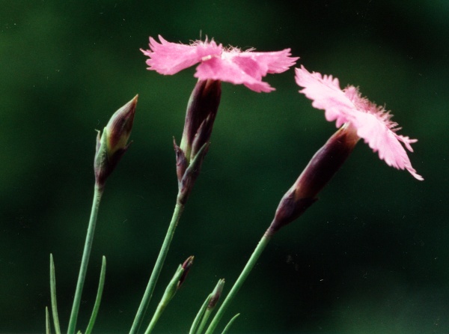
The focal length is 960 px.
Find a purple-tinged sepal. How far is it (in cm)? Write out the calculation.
Location: (314, 177)
Edge pixels: (269, 234), (353, 128)
Apparent size = sqrt((353 - 269)^2 + (234 - 128)^2) = 135 px
Actual size: about 2.1 cm
Depth = focal length * actual size / apparent size = 960 * 2.1 / 135 = 14.9 cm
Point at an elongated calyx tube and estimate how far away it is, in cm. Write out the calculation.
Location: (196, 133)
Edge pixels: (179, 202), (209, 79)
Apparent size = sqrt((209 - 179)^2 + (202 - 79)^2) = 127 px
Actual size: about 2.0 cm
Depth = focal length * actual size / apparent size = 960 * 2.0 / 127 = 15.1 cm
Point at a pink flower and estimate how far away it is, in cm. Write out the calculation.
Location: (218, 62)
Edge pixels: (141, 50), (286, 70)
Apparent size = sqrt((286 - 141)^2 + (70 - 50)^2) = 146 px
Actual size: about 2.3 cm
Depth = focal length * actual size / apparent size = 960 * 2.3 / 146 = 15.1 cm
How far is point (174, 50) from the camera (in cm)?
15.8
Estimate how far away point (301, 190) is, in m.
0.15
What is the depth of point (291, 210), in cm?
15.0
